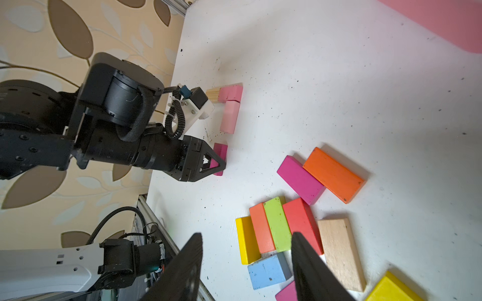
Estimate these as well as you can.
Move the end effector until it points at the pink block located at (x=233, y=92) — how far in each direction, sideways and vertical?
That's 26 millimeters to the left and 30 millimeters up.
Move the end effector until it points at the plain wood block located at (x=212, y=93) — how far in each direction, sideways and vertical?
That's 77 millimeters to the left and 19 millimeters up.
What's the approach-axis offset to the plain wood block located at (x=212, y=93) from the fingertips?
Looks like 333 millimeters.
How far does the TCP still need to travel forward to reach the level of the pink block located at (x=233, y=92)?
Approx. 281 millimeters.
